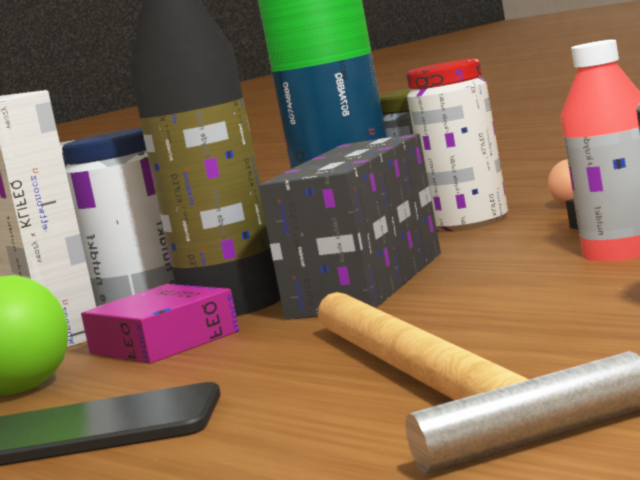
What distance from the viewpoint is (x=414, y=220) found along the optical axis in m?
1.03

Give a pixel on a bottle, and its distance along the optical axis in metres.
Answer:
[603, 153], 0.931 metres

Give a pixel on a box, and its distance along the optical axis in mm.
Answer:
(40, 208), 986 mm

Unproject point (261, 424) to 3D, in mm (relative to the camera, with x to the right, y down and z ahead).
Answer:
(-31, 96, 729)

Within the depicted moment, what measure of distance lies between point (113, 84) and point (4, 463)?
3330 millimetres

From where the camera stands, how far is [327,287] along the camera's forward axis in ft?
3.08

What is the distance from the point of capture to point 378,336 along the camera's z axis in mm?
784

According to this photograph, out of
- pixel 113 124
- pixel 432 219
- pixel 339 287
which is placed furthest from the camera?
pixel 113 124

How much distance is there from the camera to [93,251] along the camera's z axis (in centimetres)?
105.7

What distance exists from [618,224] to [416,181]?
0.17m

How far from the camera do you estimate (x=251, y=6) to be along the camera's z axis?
430.9cm

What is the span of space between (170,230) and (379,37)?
146.47 inches

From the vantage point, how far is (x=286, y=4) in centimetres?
116.7

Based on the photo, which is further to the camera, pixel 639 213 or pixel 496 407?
pixel 639 213

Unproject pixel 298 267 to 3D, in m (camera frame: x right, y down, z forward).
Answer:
(-0.015, 0.019, 0.944)

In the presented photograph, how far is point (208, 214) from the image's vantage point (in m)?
0.99

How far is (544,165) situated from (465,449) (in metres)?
0.86

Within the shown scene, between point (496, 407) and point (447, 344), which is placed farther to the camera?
point (447, 344)

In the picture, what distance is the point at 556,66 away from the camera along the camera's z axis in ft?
8.56
